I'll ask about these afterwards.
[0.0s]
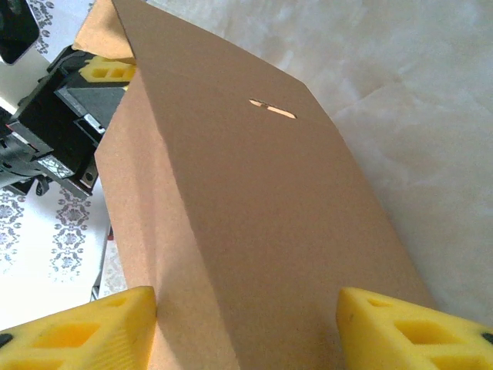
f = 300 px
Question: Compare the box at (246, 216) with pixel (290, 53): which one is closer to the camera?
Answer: Between the box at (246, 216) and pixel (290, 53), the one closer to the camera is the box at (246, 216).

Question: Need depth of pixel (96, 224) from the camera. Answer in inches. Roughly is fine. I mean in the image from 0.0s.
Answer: The scene depth at pixel (96, 224) is 30 in.

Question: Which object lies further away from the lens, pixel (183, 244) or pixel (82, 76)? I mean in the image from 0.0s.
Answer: Of pixel (183, 244) and pixel (82, 76), the one farther from the camera is pixel (82, 76).

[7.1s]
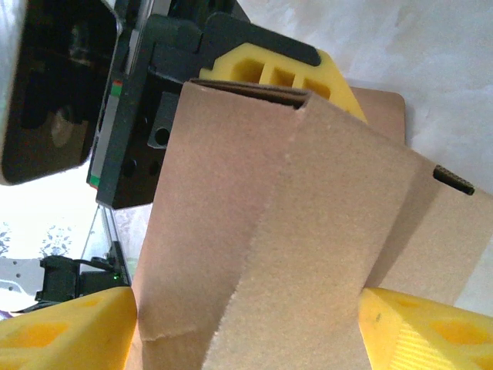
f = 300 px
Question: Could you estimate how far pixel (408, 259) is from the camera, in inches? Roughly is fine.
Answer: Pixel (408, 259) is at a depth of 4 in.

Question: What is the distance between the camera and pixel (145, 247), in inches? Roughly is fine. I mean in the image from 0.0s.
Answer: The camera sees pixel (145, 247) at a depth of 4 in.

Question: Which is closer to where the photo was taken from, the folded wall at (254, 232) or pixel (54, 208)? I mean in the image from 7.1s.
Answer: Between the folded wall at (254, 232) and pixel (54, 208), the lens is nearest to the folded wall at (254, 232).

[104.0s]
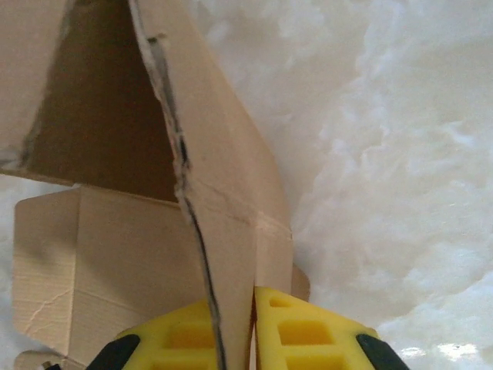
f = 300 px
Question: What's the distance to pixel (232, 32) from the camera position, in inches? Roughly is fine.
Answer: From the lens, pixel (232, 32) is about 8 in away.

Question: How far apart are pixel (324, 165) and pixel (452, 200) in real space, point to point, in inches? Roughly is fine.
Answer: distance from pixel (324, 165) to pixel (452, 200) is roughly 3 in

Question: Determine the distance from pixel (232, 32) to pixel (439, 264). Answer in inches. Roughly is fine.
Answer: In the real scene, pixel (232, 32) and pixel (439, 264) are separated by 8 in, point to point.

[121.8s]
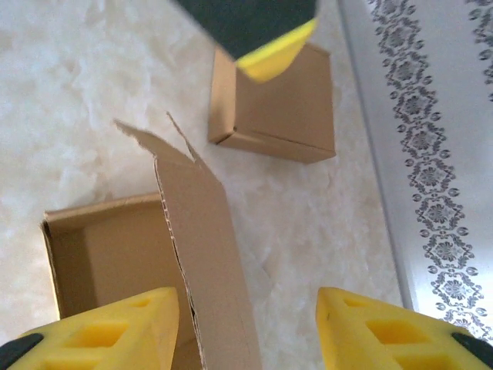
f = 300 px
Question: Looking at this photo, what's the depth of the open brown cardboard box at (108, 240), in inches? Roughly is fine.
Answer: The open brown cardboard box at (108, 240) lies at roughly 11 in from the camera.

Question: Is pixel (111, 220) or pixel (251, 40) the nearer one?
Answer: Of pixel (111, 220) and pixel (251, 40), the one in front from the camera's view is pixel (251, 40).

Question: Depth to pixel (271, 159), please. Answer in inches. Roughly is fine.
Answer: The scene depth at pixel (271, 159) is 16 in.

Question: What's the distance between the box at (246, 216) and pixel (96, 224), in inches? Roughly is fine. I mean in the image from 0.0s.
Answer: The real-world distance between the box at (246, 216) and pixel (96, 224) is approximately 30 in.

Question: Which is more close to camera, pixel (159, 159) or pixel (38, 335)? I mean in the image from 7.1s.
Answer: For pixel (159, 159) versus pixel (38, 335), closer to the camera is pixel (38, 335).

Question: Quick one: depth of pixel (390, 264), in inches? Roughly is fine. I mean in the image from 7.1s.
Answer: The z-distance from the camera to pixel (390, 264) is 4 in.

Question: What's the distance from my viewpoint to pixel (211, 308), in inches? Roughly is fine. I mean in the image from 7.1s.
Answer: From the lens, pixel (211, 308) is about 3 in away.

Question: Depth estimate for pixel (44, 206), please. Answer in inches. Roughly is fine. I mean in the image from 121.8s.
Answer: In camera coordinates, pixel (44, 206) has a depth of 10 in.

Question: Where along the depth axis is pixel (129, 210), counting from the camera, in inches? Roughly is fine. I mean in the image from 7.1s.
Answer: Pixel (129, 210) lies at roughly 23 in from the camera.

